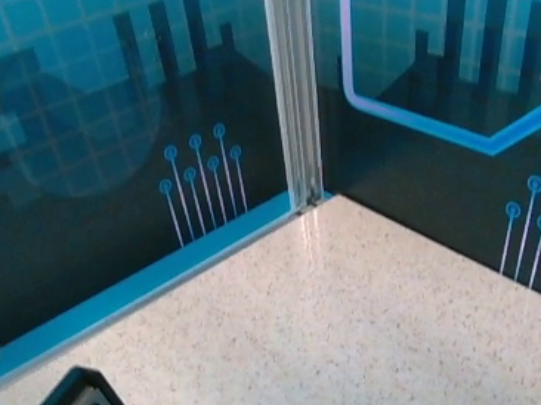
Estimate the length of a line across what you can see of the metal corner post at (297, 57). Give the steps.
Real span: about 5.1 cm
Edges: (272, 59), (312, 56)
Span in pixels = sqrt((312 - 272)^2 + (59 - 56)^2) = 40 px
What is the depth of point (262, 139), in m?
0.80
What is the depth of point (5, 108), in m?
0.57
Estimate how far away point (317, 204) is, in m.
0.85
